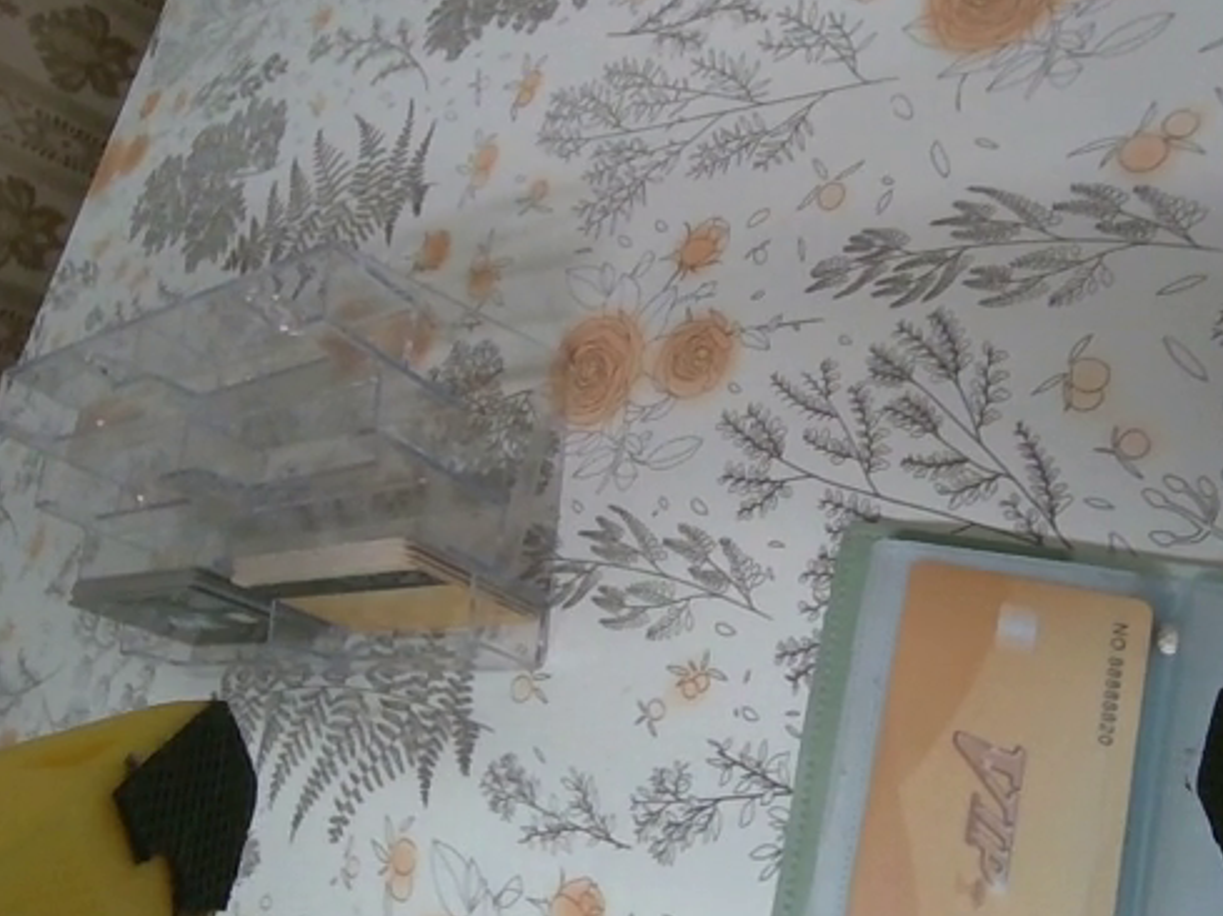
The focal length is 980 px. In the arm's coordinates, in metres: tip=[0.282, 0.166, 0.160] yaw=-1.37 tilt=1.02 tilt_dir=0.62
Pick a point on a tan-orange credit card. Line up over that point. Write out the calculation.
Tan-orange credit card: pixel (1001, 777)
Where the gripper would land: (1101, 788)
Gap right in the picture: about -0.021 m
Gap up in the picture: about 0.003 m
Picture right, in the arm's axes = (cos(yaw), sin(yaw)) = (cos(-1.37), sin(-1.37)) = (0.199, -0.980)
Picture up, in the arm's axes = (-sin(yaw), cos(yaw)) = (0.980, 0.199)
Move = gap right * picture right + gap up * picture up = -0.021 * (0.199, -0.980) + 0.003 * (0.980, 0.199) = (-0.001, 0.021) m
Goal = tip + move = (0.282, 0.166) + (-0.001, 0.021) = (0.281, 0.187) m
Distance to move = sqrt((-0.001)^2 + 0.021^2) = 0.021 m
Lined up before moving (within 0.02 m)? 0.021 >= 0.02, so no
